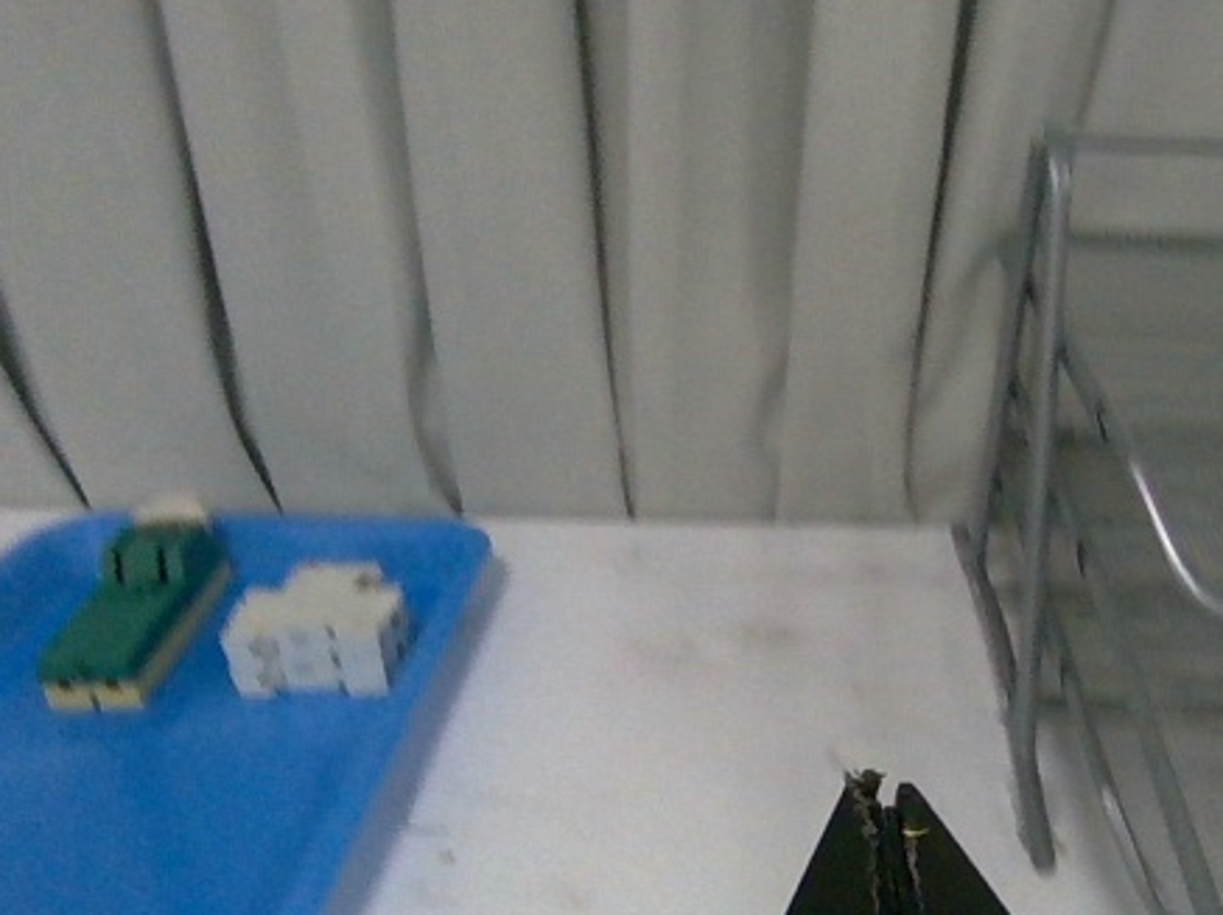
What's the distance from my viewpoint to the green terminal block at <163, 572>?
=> 56.0 cm.
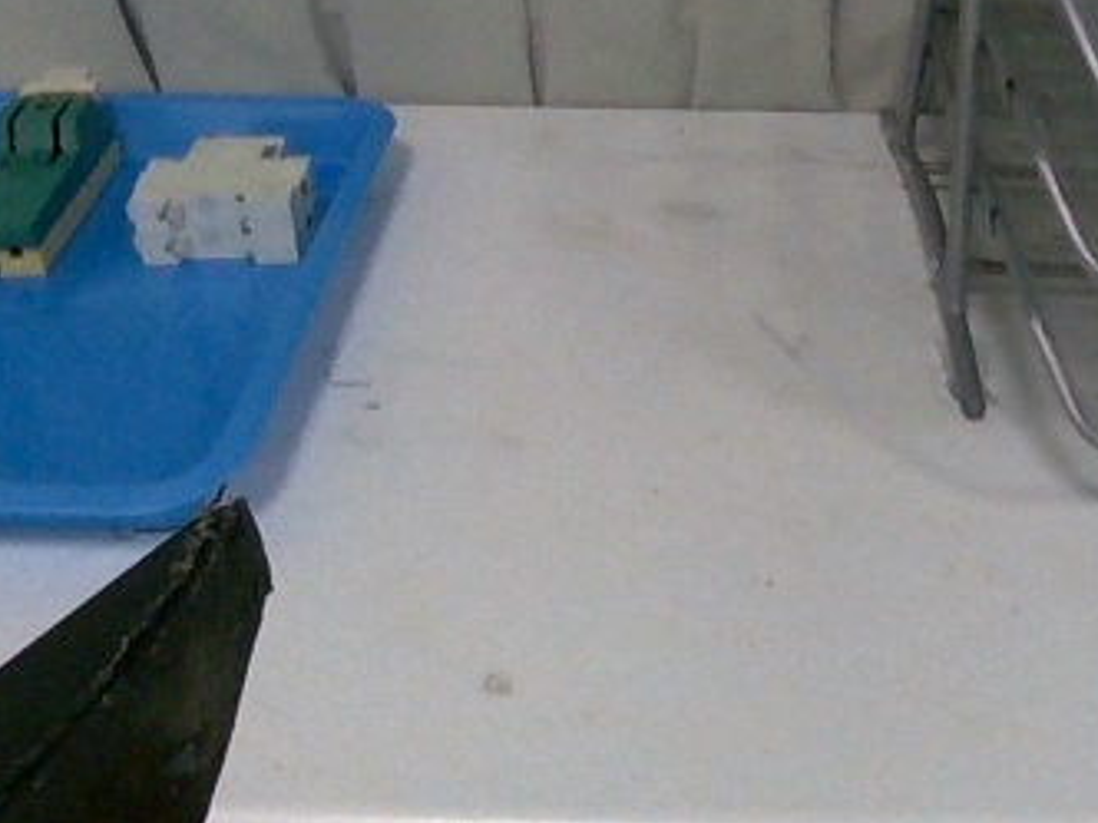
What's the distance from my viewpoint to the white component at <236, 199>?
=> 58.9 cm.
